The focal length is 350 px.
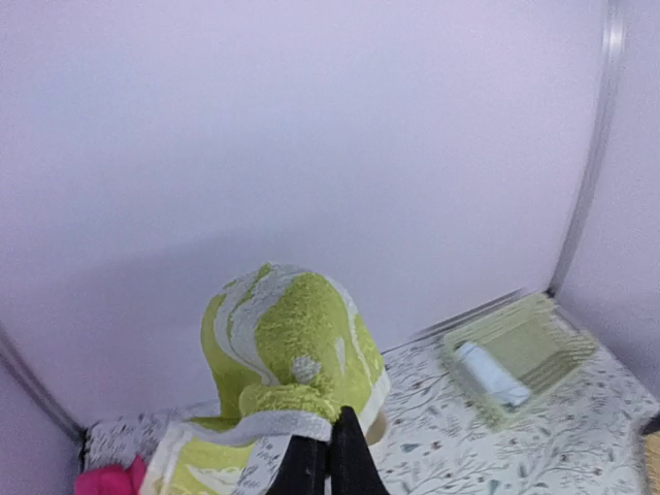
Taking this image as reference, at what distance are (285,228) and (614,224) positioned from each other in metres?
0.709

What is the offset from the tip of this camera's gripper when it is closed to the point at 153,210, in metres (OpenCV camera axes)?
(-0.221, -0.092, 0.315)

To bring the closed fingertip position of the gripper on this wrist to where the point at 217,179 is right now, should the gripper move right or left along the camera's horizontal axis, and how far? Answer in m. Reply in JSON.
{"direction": "left", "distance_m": 0.139}

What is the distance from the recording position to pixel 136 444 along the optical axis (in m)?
0.517

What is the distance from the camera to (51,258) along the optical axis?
0.373 metres

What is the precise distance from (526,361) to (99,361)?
0.836 metres

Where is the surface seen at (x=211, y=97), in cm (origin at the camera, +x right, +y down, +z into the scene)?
(-13.5, -17.1, 37.5)

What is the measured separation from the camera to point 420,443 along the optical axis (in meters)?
0.531

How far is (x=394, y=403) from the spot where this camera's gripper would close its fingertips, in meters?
0.589

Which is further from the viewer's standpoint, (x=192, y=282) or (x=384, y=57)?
(x=192, y=282)

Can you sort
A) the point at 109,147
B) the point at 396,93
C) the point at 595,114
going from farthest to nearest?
the point at 595,114 → the point at 396,93 → the point at 109,147

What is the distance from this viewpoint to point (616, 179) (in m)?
0.577

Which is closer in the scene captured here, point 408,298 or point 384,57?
point 384,57

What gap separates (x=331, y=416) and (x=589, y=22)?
887 mm

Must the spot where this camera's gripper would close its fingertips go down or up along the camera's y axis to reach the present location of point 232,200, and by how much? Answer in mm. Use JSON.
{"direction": "up", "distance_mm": 107}

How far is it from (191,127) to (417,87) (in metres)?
0.317

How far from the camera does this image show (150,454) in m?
0.502

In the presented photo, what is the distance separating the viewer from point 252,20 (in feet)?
1.137

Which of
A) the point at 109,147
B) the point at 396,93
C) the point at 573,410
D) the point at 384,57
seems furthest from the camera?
the point at 573,410

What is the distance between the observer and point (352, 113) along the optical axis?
0.451 meters

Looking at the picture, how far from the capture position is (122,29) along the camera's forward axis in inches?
11.60

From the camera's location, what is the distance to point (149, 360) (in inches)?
19.94

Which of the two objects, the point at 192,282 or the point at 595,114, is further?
the point at 595,114

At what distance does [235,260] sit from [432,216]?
1.106ft

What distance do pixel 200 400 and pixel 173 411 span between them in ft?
0.207

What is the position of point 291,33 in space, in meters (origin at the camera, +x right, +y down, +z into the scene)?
(-0.043, -0.251, 0.371)

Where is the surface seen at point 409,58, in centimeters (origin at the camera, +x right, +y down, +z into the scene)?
(11.7, -26.0, 44.0)
